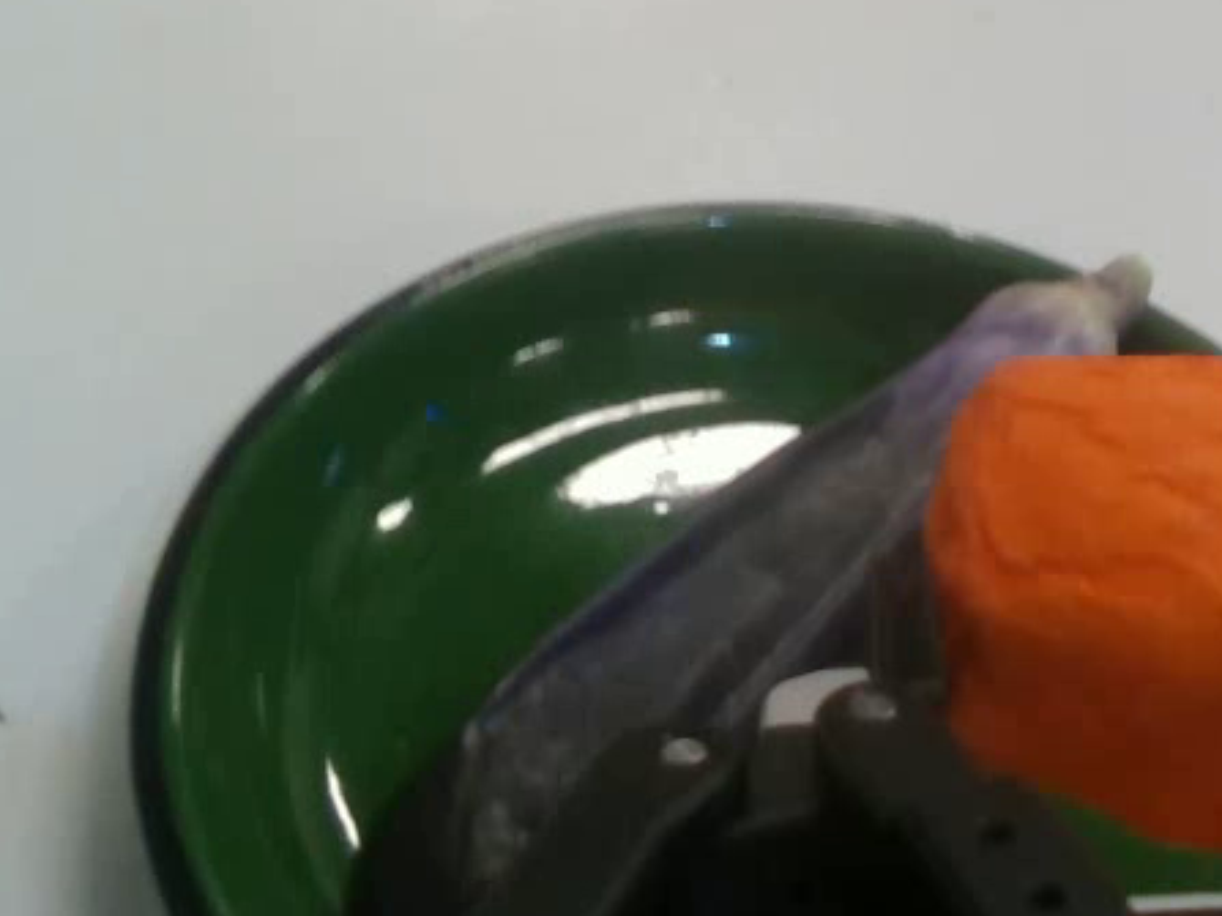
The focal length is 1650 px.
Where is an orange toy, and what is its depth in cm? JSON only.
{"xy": [1144, 586], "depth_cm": 16.3}
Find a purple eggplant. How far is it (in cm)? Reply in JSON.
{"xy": [739, 575], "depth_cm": 27.0}
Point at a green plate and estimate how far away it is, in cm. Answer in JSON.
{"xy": [247, 602], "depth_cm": 27.6}
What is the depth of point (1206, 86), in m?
0.495
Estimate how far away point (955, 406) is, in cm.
30.8
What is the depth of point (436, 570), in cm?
30.6
